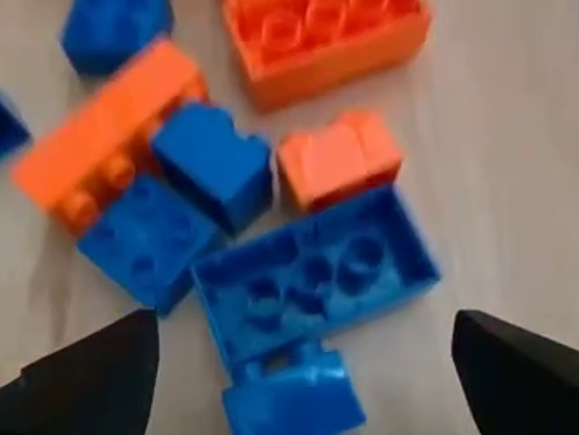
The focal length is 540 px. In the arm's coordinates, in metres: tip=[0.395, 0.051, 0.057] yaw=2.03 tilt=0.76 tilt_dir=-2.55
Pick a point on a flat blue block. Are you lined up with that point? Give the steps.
Flat blue block: at (314, 281)
Going straight down, the gripper lands at: (322, 352)
Offset right in the image ≈ -0.001 m
Offset up in the image ≈ 0.022 m
Image right, in the arm's axes = (cos(yaw), sin(yaw)) = (cos(2.03), sin(2.03)) = (-0.443, 0.896)
Image up, in the arm's axes = (-sin(yaw), cos(yaw)) = (-0.896, -0.443)
Move = offset right · image right + offset up · image up = -0.001 · (-0.443, 0.896) + 0.022 · (-0.896, -0.443) = (-0.019, -0.011) m
Target = tip + move = (0.395, 0.051) + (-0.019, -0.011) = (0.376, 0.040) m
Distance to move = √((-0.019)² + (-0.011)²) = 0.022 m
Lined up (within 0.02 m)? 0.022 ≥ 0.02, so no
